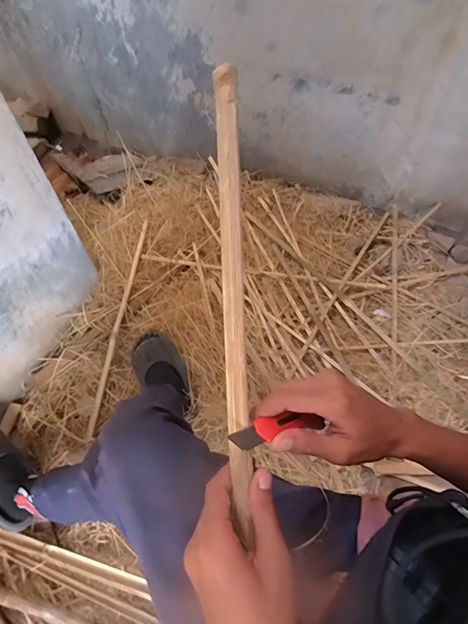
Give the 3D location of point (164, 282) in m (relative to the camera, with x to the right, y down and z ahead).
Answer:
(-0.219, -0.094, 1.165)

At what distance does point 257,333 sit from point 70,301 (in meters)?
0.548

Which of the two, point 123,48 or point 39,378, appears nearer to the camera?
point 39,378

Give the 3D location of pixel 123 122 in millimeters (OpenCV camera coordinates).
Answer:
(-455, -783, 1531)

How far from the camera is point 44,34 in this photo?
135.6 cm

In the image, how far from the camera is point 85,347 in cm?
104.1

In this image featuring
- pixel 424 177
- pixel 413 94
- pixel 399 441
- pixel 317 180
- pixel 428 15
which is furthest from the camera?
pixel 317 180

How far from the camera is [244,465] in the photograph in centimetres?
31.5

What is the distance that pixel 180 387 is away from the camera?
95.2 cm

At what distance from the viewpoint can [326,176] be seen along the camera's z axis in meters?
1.300

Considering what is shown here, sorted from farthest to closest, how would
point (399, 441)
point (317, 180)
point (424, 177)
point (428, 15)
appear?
point (317, 180), point (424, 177), point (428, 15), point (399, 441)

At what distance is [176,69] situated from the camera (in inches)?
48.72

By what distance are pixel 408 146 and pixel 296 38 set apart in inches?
18.02

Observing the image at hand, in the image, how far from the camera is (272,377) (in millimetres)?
975

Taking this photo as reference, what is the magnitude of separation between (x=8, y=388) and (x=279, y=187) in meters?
1.046

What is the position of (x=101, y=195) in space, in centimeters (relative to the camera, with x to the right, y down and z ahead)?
(-49.1, -43.2, 137.6)

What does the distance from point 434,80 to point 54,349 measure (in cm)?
123.8

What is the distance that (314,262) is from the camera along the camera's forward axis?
47.35 inches

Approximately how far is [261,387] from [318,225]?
0.640 metres

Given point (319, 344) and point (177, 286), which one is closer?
point (319, 344)

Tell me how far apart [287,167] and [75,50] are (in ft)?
2.922

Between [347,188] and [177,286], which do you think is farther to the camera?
[347,188]

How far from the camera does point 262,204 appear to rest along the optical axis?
131.4cm
